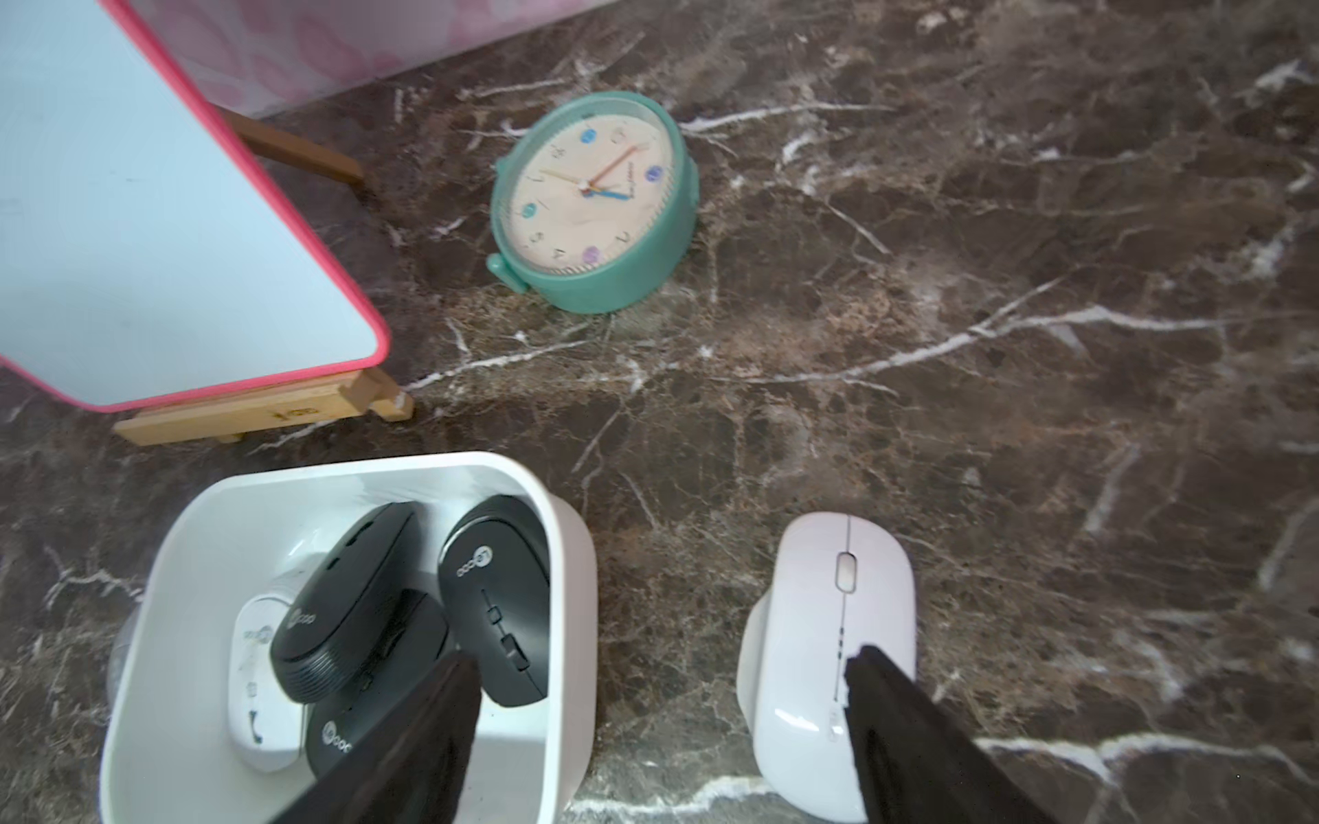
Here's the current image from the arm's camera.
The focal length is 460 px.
Query: Check whether the end black mouse at pixel (327,636) measures more than 0.06 m from side to side. (Y/N)
Result: N
Query: Of the smooth white mouse at pixel (835,605) and the white storage box, which sits deeper in the scene? Answer in a sentence.
Result: Looking at the smooth white mouse at pixel (835,605) and the white storage box, the one further back is the white storage box.
Query: How far away does the end black mouse at pixel (327,636) sit from the point where this was shot? No need to be exact. Answer in a sentence.
Result: The end black mouse at pixel (327,636) is at a depth of 0.22 m.
